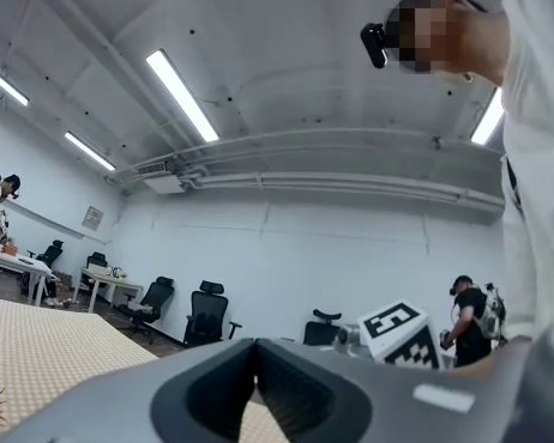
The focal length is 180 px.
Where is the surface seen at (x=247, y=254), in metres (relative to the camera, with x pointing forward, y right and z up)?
(2.675, -0.442, -0.499)

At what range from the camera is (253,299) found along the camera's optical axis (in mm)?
2330

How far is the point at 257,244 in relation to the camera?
2.719 meters

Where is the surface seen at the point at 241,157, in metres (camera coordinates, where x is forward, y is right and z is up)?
(2.886, -0.558, 1.065)

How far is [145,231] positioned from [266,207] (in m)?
2.827

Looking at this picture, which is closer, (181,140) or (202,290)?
(202,290)

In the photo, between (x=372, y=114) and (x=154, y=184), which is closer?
(x=372, y=114)

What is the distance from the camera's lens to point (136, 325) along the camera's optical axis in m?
1.914

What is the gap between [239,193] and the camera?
10.789 feet

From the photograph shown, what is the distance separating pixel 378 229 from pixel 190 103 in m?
2.825

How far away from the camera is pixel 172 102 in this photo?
233.0 centimetres

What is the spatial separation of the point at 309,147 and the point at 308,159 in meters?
0.547

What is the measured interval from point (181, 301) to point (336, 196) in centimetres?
302.0

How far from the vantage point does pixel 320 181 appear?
245.9cm

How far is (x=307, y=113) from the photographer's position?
260.6 cm

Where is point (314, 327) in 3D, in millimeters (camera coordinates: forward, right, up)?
(1985, 498, -1282)

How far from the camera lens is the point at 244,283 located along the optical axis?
8.106ft

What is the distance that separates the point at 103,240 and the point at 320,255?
530.9cm

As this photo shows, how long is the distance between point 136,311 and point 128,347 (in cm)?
203.2

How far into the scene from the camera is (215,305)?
2064 mm

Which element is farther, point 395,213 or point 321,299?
point 395,213
